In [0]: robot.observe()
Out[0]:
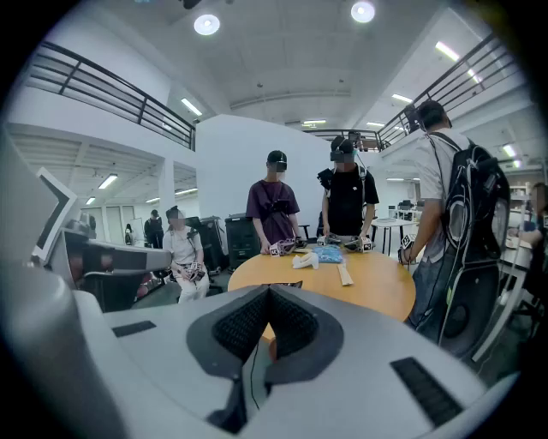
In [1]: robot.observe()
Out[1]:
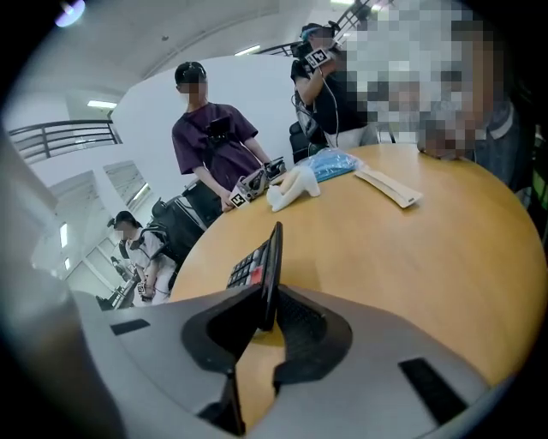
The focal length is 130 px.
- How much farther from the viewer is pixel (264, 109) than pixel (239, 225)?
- 1.28 m.
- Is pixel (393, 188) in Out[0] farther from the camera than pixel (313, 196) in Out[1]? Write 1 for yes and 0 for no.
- 1
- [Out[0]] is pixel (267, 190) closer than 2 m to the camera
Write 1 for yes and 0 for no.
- 1
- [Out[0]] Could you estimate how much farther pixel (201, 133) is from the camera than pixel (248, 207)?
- 1.41 m.
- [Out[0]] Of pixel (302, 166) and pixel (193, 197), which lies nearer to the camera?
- Pixel (302, 166).
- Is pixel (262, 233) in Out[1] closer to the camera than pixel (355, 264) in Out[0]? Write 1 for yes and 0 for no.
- 1
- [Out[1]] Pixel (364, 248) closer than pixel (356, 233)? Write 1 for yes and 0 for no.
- 1
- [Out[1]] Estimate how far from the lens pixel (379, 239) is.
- 0.15 m.
